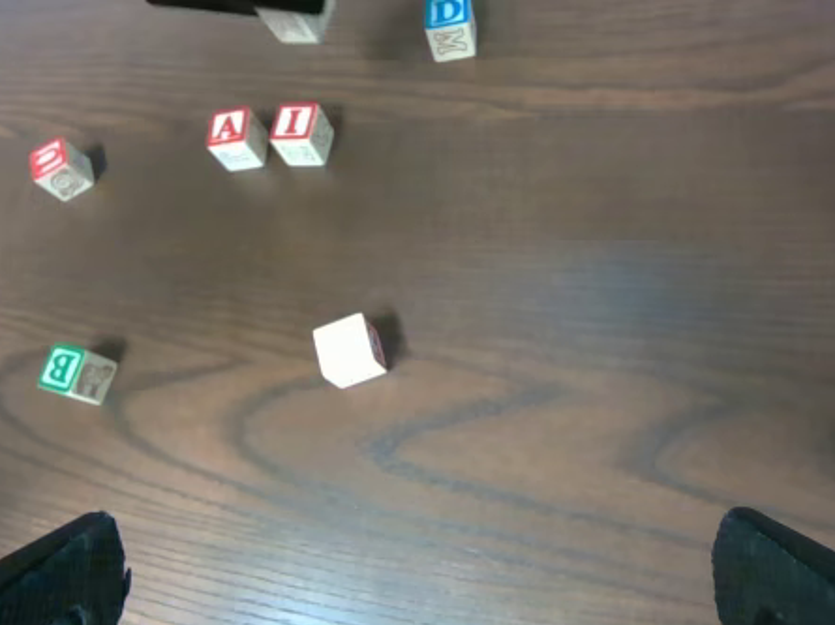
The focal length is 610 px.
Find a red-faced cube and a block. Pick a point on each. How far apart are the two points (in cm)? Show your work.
Red-faced cube: at (237, 139), depth ~ 41.4 cm
Block: at (79, 372), depth ~ 38.6 cm
Offset across the image ~ 18.2 cm
Depth offset = 41.4 - 38.6 = 2.8 cm
Total distance = sqrt(offset across the image**2 + depth offset**2) = sqrt(18.2**2 + 2.8**2) = 18.4 cm
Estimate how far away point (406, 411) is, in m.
0.350
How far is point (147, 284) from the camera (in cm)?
43.2
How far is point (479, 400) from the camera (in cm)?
34.0
